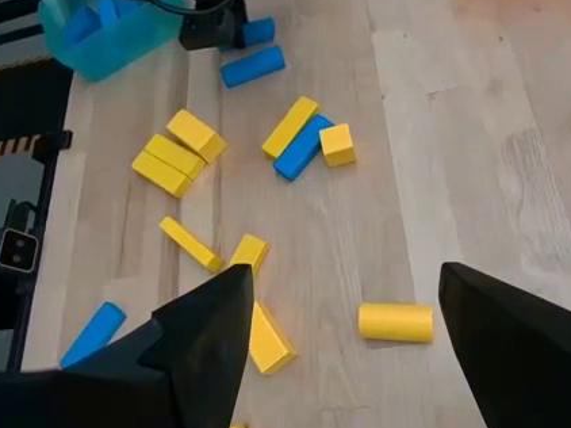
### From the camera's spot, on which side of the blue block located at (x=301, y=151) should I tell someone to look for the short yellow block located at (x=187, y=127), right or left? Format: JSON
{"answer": "left"}

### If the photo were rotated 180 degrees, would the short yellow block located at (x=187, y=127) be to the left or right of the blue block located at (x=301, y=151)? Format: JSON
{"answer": "right"}

